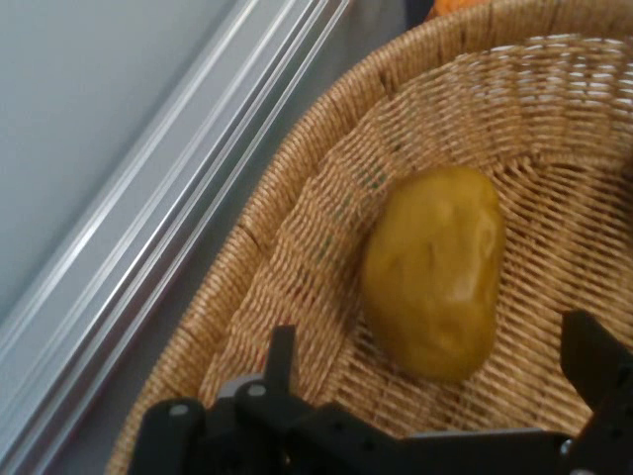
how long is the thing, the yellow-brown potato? around 9.1 cm
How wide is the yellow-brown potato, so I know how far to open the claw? around 5.6 cm
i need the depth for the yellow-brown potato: around 24.1 cm
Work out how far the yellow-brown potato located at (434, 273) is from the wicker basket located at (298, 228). around 6.4 cm
